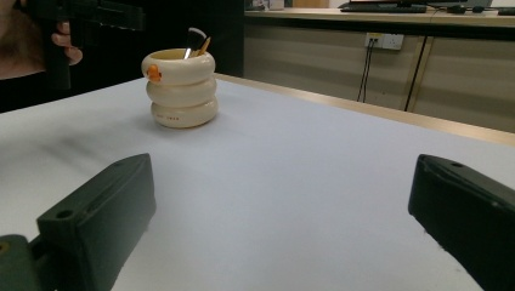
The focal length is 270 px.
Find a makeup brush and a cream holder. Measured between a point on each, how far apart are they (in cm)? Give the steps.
Makeup brush: at (197, 36), depth ≈ 38.7 cm
Cream holder: at (181, 85), depth ≈ 35.3 cm
Offset across the image ≈ 8.0 cm
Depth offset = 38.7 - 35.3 = 3.4 cm
Distance = sqrt(offset across the image^2 + depth offset^2) = sqrt(8.0^2 + 3.4^2) = 8.7 cm
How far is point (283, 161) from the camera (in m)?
0.31
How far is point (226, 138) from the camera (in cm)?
35.8
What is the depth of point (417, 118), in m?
0.46
